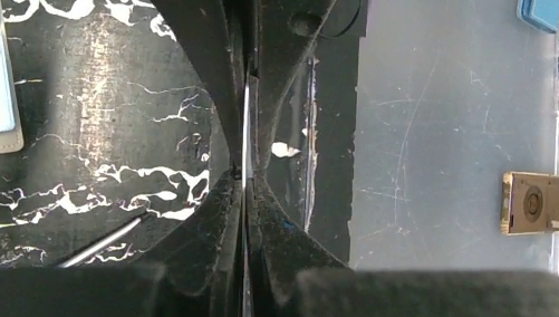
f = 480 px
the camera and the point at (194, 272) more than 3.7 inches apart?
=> nope
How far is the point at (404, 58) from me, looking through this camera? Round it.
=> 20 inches
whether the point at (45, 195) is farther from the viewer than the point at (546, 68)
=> nope
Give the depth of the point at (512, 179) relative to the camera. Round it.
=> 24 inches
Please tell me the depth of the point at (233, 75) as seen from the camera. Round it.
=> 5 inches
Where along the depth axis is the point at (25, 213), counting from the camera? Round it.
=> 12 inches
